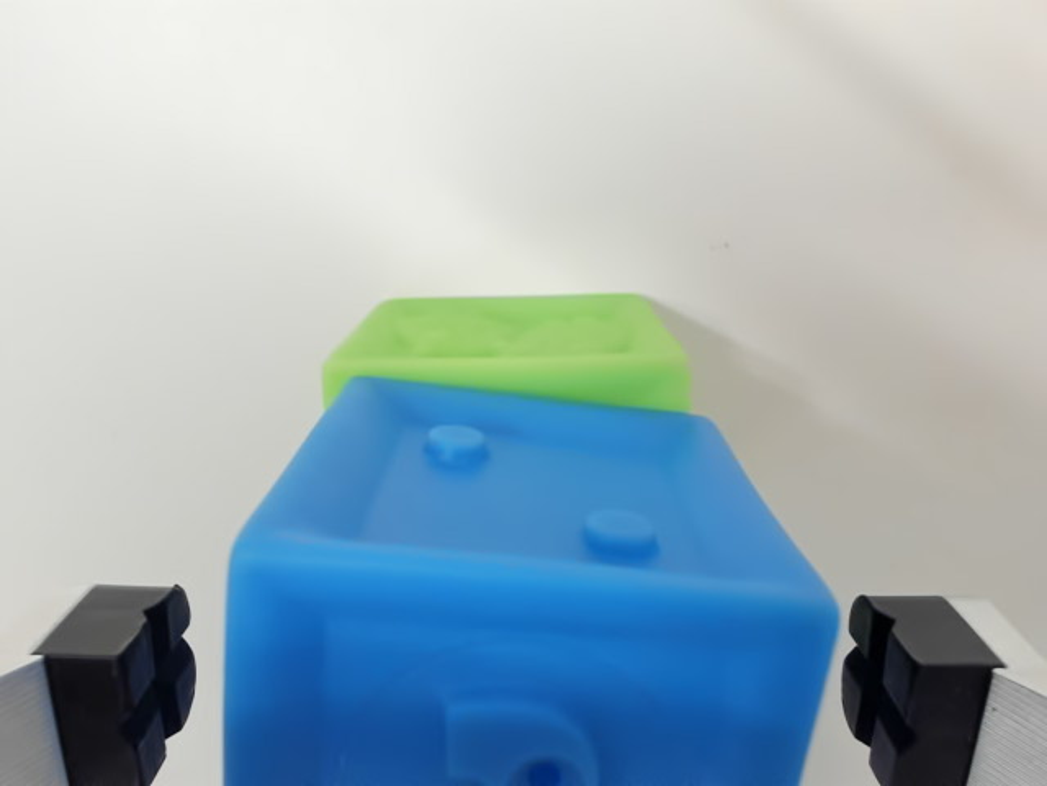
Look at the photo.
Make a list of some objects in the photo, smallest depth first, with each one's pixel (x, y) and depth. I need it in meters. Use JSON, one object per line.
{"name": "blue toy block", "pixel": [442, 587], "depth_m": 0.072}
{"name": "green toy block", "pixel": [611, 349], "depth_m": 0.127}

